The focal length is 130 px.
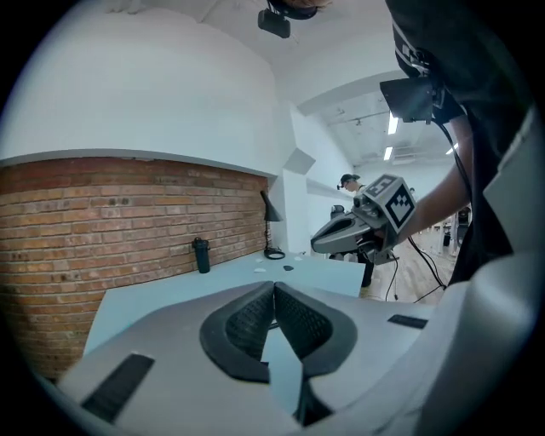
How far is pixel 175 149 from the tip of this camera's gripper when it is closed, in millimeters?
747

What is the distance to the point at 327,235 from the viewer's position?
204 mm

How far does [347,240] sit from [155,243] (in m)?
0.839

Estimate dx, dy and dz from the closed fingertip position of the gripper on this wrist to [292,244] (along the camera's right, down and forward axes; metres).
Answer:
(0.182, 0.204, 1.030)

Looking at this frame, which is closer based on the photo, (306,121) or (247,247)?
(247,247)

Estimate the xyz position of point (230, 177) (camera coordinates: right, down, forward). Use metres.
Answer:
(-0.306, -0.291, 0.911)

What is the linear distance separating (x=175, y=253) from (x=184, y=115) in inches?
30.74

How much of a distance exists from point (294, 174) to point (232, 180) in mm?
592

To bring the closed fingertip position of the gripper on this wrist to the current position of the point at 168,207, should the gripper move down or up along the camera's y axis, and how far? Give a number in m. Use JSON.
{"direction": "up", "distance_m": 0.105}

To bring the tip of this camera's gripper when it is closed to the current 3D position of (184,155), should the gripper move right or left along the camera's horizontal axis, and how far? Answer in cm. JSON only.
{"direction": "left", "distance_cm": 45.8}

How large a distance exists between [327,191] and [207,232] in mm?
2256

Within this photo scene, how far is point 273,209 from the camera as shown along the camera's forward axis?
3.105ft

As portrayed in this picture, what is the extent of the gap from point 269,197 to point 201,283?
0.891 meters

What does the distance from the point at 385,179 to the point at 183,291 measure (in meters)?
0.791

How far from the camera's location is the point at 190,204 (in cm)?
70.2

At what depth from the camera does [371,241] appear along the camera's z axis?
0.176m

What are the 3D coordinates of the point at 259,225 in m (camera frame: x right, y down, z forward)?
(-0.106, 0.076, 1.113)

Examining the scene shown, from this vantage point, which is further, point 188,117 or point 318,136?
point 318,136

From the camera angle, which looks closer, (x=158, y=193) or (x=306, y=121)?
(x=158, y=193)

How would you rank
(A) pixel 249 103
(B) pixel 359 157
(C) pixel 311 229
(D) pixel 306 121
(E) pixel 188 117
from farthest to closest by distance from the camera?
(B) pixel 359 157 → (C) pixel 311 229 → (D) pixel 306 121 → (A) pixel 249 103 → (E) pixel 188 117

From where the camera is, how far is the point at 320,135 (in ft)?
6.770

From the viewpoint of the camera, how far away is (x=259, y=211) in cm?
111.7

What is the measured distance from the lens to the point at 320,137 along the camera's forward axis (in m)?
2.041

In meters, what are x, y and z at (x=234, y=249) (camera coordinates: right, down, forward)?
(-0.275, 0.250, 0.923)

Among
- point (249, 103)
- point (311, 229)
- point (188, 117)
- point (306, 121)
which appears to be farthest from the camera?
point (311, 229)

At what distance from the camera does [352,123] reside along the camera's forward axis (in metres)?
2.271

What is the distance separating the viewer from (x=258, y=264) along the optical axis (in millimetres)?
807
